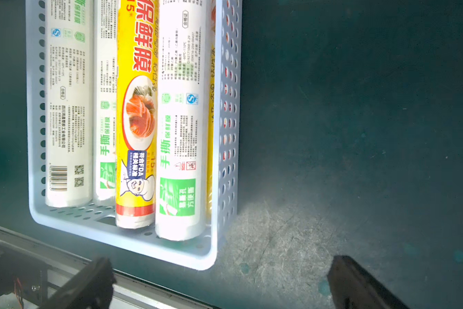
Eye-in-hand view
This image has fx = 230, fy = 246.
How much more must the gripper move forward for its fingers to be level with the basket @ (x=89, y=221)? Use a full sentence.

Counting only the direction the gripper points, the basket is ahead of the jaw tips by 5.3 inches.

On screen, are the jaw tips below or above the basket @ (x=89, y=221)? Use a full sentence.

In the picture, the jaw tips are below the basket @ (x=89, y=221).

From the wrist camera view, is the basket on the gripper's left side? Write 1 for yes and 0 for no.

1

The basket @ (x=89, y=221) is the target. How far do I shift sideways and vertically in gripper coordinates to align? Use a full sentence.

It's 5.6 inches left and 4.1 inches down in the gripper's frame.

